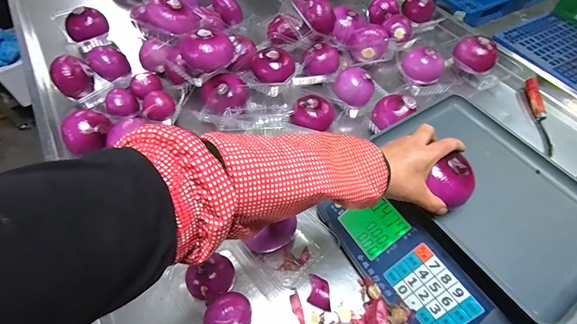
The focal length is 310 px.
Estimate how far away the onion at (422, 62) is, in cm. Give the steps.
Edge pixels: (400, 65), (445, 65)
True size across the line of sight ≈ 11.3 cm
Size in the image = 445 - 400 = 45 px
Depth = focal length · true size / size in the image = 310 · 11.3 / 45 = 77.8 cm
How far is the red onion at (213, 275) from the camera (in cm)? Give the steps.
Edge pixels: (188, 290), (233, 266)
True size across the line of sight ≈ 7.9 cm
Size in the image = √((233 - 188)² + (290 - 266)²) = 51 px
Depth = focal length · true size / size in the image = 310 · 7.9 / 51 = 48.0 cm
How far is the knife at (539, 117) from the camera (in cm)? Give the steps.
Edge pixels: (528, 78), (551, 157)
True size across the line of sight ≈ 19.0 cm
Size in the image = √((551 - 528)² + (157 - 78)²) = 82 px
Depth = focal length · true size / size in the image = 310 · 19.0 / 82 = 71.8 cm
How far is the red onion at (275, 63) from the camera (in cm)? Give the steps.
Edge pixels: (250, 66), (295, 66)
True size across the line of sight ≈ 10.2 cm
Size in the image = 295 - 250 = 45 px
Depth = focal length · true size / size in the image = 310 · 10.2 / 45 = 70.3 cm
